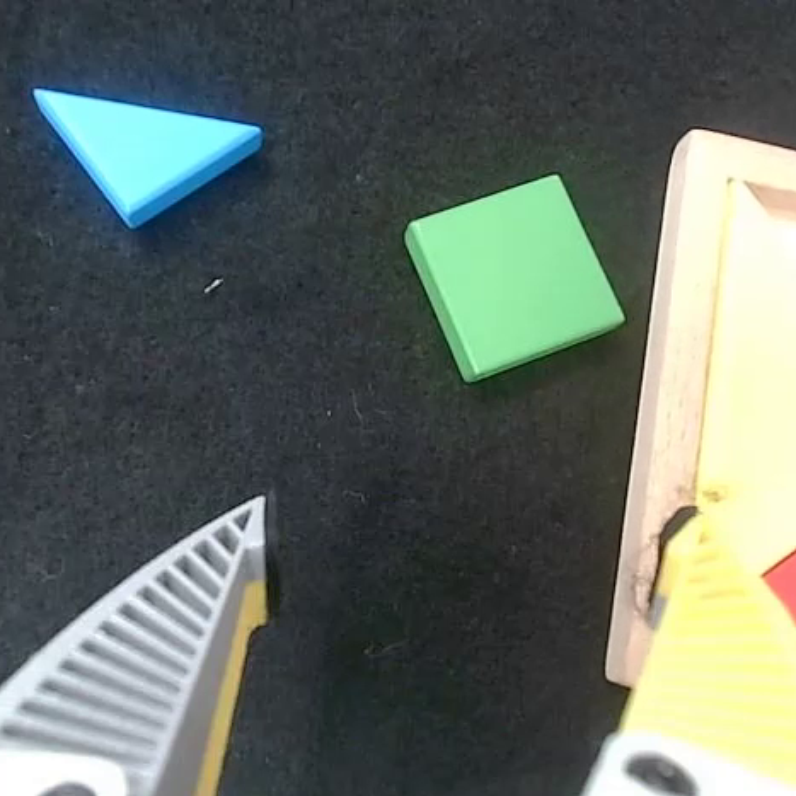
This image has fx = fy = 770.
What gripper opening do I need for the green square? (in cm) Roughly is fine. Digits only. Answer: 4
Straight-line distance, the light blue triangle at (149,152) to the green square at (513,275)? (in cm) Roughly is fine. Digits only. Answer: 8
